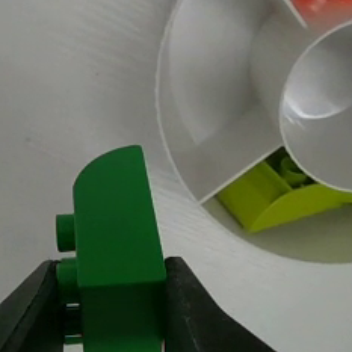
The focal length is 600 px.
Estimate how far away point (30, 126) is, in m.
0.337
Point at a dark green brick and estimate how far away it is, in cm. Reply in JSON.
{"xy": [111, 221], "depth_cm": 14.0}
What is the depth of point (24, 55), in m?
0.321
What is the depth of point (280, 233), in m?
0.259
